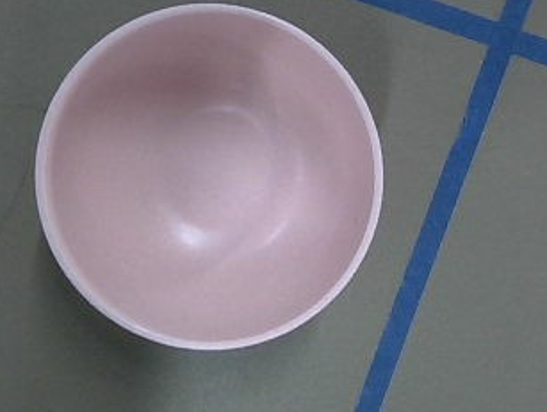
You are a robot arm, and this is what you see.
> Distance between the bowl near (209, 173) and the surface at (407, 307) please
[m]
0.101
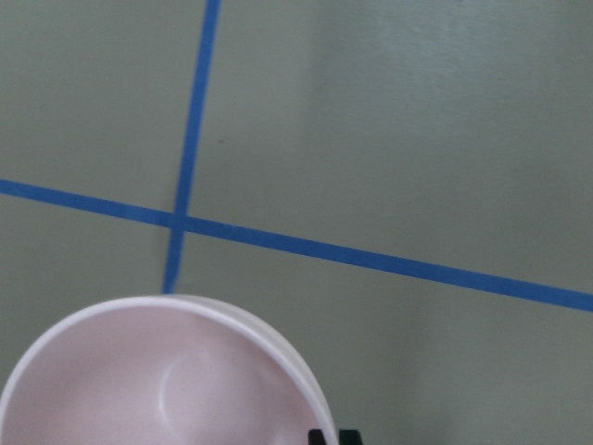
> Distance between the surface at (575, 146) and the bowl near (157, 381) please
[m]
0.265
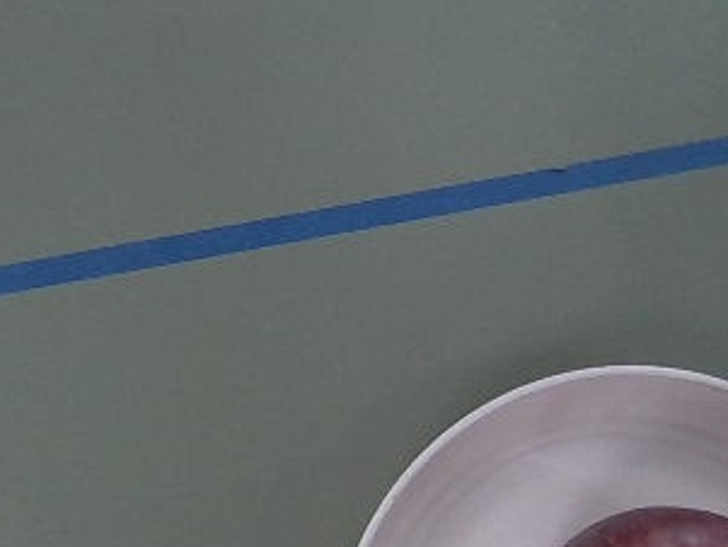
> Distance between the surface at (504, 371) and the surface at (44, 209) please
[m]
0.171
